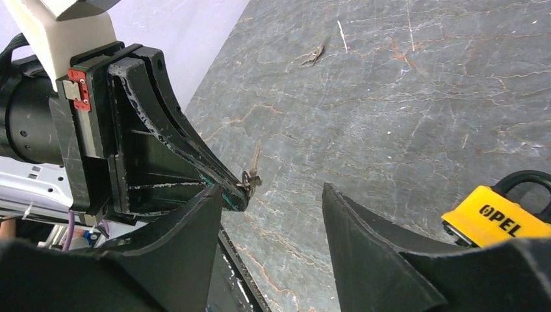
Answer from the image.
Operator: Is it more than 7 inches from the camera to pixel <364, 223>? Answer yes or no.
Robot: no
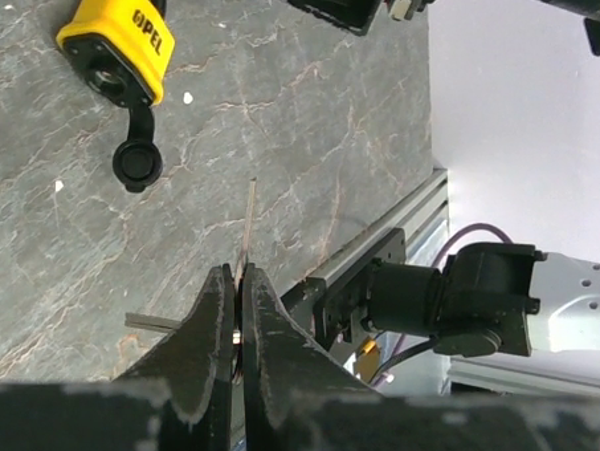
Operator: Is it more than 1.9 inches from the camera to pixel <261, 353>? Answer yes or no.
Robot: yes
